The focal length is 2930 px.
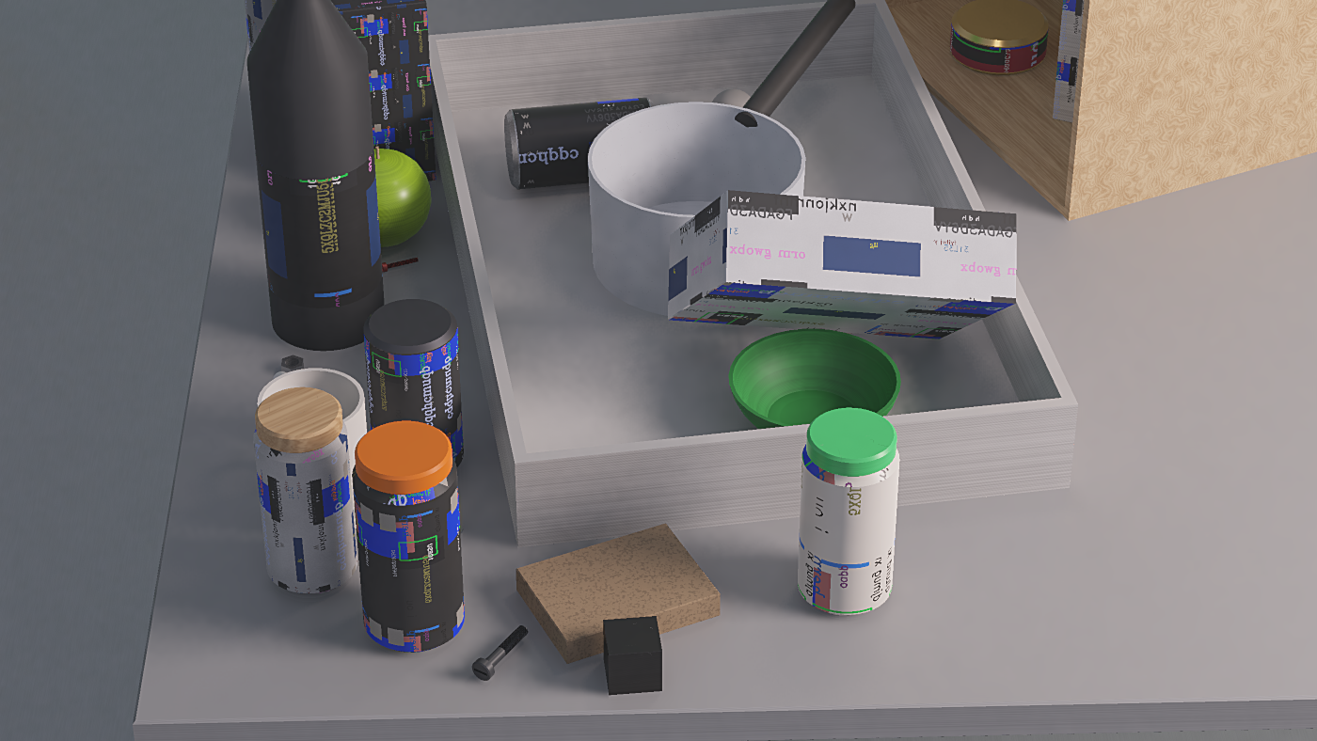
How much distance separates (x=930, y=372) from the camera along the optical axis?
87.41 inches

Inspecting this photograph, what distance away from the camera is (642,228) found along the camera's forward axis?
2241mm

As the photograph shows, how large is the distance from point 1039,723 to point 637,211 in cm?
53.4

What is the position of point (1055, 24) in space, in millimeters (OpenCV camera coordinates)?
(357, -311, 2642)

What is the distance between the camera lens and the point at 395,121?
7.886 ft

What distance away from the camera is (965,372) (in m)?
2.220

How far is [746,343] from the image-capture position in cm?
225.1

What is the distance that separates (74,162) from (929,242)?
2144mm

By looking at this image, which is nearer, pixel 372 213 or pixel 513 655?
pixel 513 655

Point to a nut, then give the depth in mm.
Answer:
(292,363), 2230 mm

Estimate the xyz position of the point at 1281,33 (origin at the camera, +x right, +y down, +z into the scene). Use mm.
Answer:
(507, -274, 2387)

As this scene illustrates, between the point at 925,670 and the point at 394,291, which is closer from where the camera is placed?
the point at 925,670

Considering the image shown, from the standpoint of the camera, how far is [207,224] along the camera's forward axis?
3860 millimetres

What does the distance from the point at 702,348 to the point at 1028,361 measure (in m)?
0.256

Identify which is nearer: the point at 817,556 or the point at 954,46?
the point at 817,556

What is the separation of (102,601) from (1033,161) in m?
1.293

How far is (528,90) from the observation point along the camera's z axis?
2.530m

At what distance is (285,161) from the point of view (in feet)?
7.060

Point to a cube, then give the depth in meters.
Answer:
[632, 655], 1.916 meters
